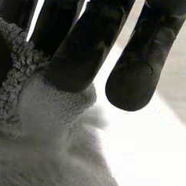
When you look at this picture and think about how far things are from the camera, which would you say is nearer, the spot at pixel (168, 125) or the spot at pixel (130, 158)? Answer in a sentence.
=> It looks like the spot at pixel (130, 158) is nearer.
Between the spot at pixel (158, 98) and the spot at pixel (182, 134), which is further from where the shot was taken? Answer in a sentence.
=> My answer is the spot at pixel (158, 98).
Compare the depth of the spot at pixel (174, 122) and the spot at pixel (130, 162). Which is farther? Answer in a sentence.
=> That's the spot at pixel (174, 122).
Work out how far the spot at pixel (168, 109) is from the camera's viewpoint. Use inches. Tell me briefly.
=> Roughly 28.4 inches.
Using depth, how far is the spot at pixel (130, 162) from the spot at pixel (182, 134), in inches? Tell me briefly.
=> About 9.5 inches, straight-line.
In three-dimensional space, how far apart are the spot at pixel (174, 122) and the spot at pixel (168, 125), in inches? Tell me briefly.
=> 1.8 inches
